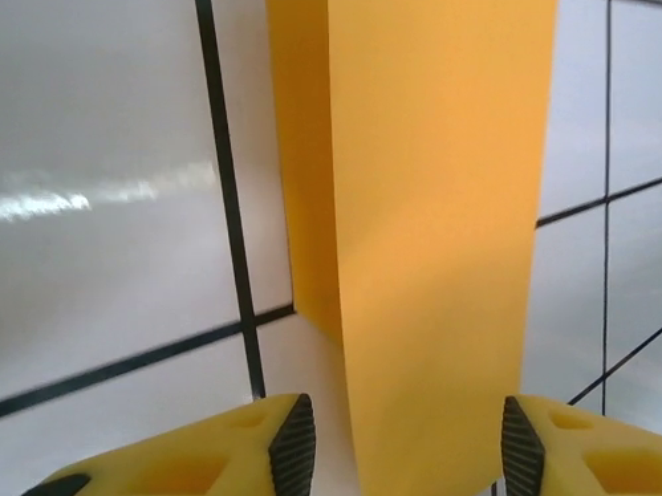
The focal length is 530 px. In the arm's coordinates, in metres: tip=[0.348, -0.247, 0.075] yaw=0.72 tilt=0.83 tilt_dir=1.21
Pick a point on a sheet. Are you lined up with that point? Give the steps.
Sheet: pixel (431, 239)
Going straight down, the gripper lands at: (243, 338)
Gap right in the image: about 0.050 m
Gap up in the image: about 0.024 m
Image right, in the arm's axes = (cos(yaw), sin(yaw)) = (cos(0.72), sin(0.72)) = (0.752, 0.659)
Image up, in the arm's axes = (-sin(yaw), cos(yaw)) = (-0.659, 0.752)
Move = gap right * image right + gap up * image up = 0.050 * (0.752, 0.659) + 0.024 * (-0.659, 0.752) = (0.022, 0.051) m
New position = tip + move = (0.348, -0.247) + (0.022, 0.051) = (0.370, -0.196) m
Length of the move = sqrt(0.022^2 + 0.051^2) = 0.056 m
Lined up (within 0.02 m)? 0.056 >= 0.02, so no
